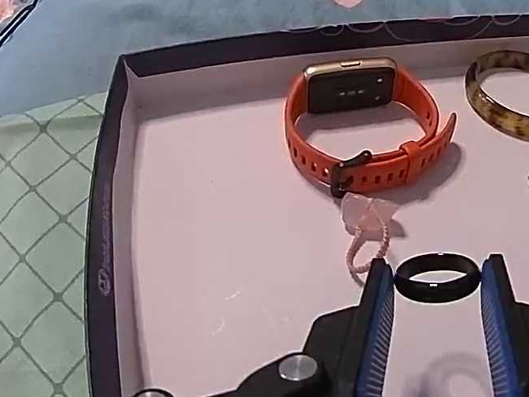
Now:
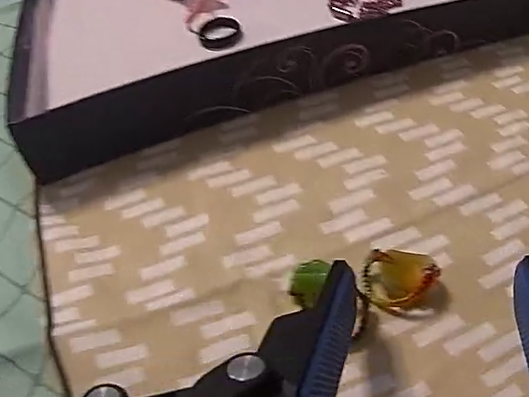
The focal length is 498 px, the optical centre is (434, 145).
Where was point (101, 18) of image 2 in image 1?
[212, 200]
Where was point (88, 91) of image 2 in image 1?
[207, 364]
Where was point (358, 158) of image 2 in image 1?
out of view
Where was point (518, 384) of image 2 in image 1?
out of view
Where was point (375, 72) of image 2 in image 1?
out of view
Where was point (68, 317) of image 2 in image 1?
out of view
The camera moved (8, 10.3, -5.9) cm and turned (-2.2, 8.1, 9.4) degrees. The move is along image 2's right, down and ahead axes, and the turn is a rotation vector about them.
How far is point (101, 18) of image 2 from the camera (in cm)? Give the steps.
Match in image 1: (212, 200)
Lens distortion: too large to triangulate
Depth ≈ 23.0 cm
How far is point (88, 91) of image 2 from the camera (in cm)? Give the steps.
Match in image 1: (207, 364)
Lens distortion: too large to triangulate
Depth ≈ 18.9 cm
